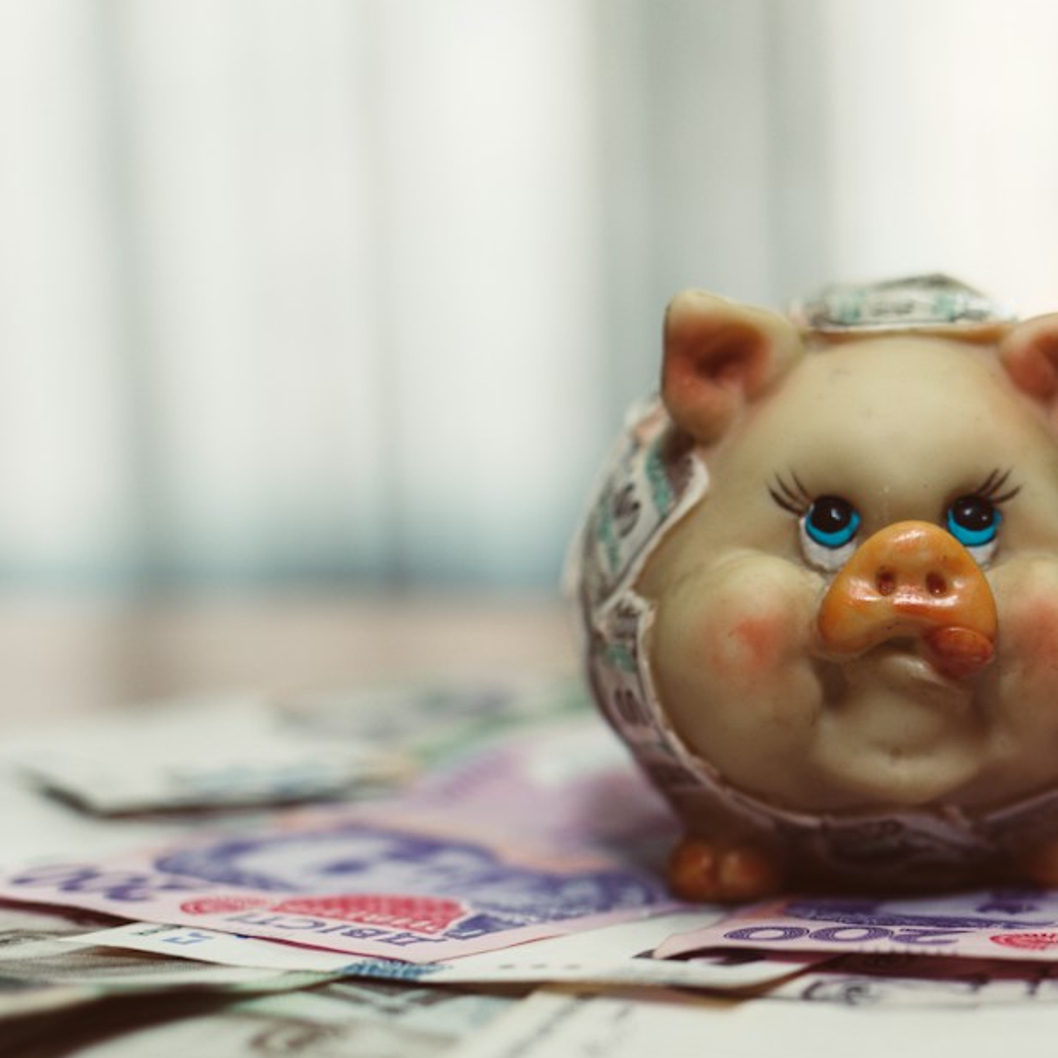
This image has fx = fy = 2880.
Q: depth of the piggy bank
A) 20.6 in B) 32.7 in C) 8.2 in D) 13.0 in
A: A) 20.6 in
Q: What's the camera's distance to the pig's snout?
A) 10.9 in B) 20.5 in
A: B) 20.5 in
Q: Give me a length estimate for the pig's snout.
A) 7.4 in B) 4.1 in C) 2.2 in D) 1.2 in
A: D) 1.2 in
